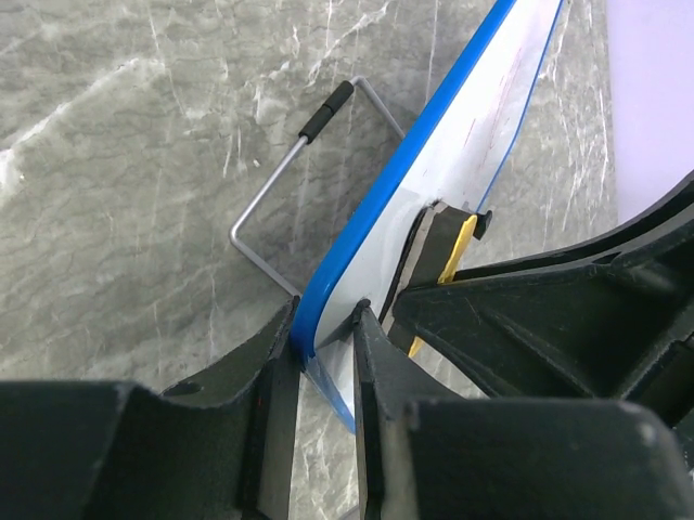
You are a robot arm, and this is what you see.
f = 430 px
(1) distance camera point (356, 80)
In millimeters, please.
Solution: The depth is 301 mm.
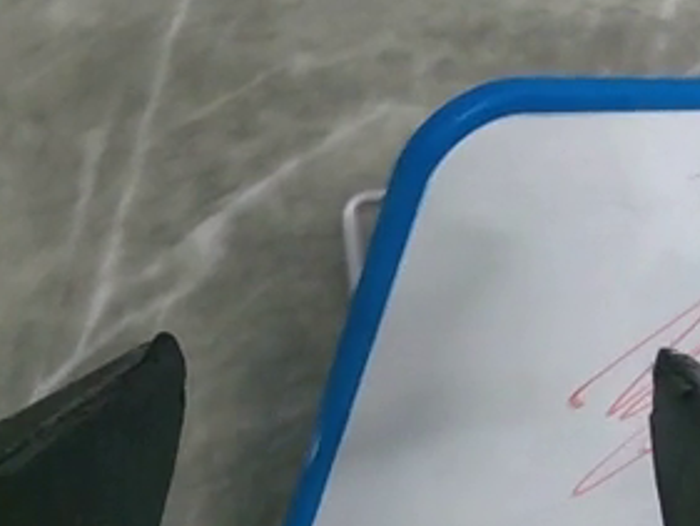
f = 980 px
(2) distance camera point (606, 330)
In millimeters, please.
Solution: The depth is 237 mm.
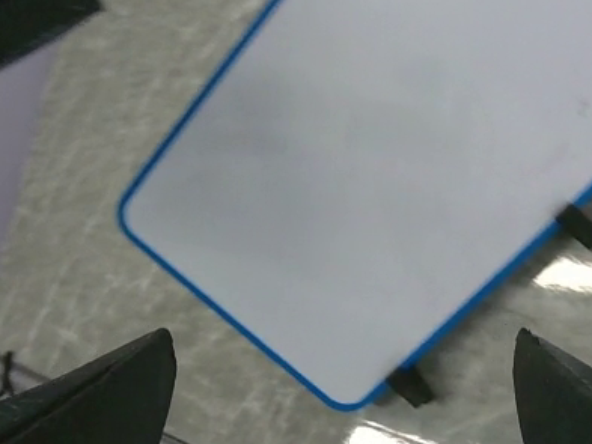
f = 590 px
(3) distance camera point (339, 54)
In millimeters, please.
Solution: The depth is 339 mm.
